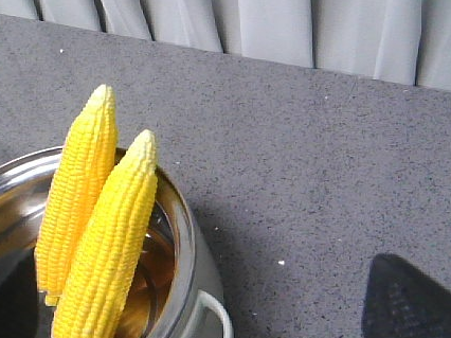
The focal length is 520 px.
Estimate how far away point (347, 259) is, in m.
0.510
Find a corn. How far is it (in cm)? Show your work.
Position in the image: (92, 302)
Edge pixels: (85, 233), (140, 252)
Size in the image = √((140 − 85)² + (252 − 233)²) = 58 px
Real size ≈ 4.5 cm
Distance from the camera = focal length × real size / size in the image = 520 × 4.5 / 58 = 40.3 cm
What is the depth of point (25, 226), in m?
0.486
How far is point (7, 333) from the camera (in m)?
0.102
